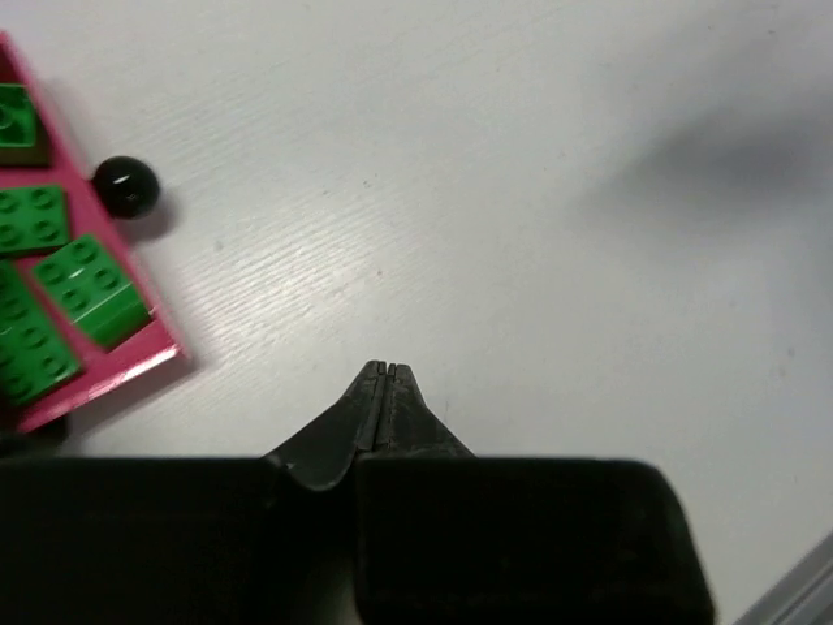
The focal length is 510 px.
Prompt: Toward the green lego at column 33, row 211, how far does the green brick at column 82, row 279 need to go in each camera direction: left/right, up/down, forward/back? Measure in cm. Use signs: + is right and up and forward.
Response: -2.7, +3.2, +0.6

Prompt: Is the green brick at column 82, row 279 too wide for gripper fingers that max out at 8 centimeters?
Response: no

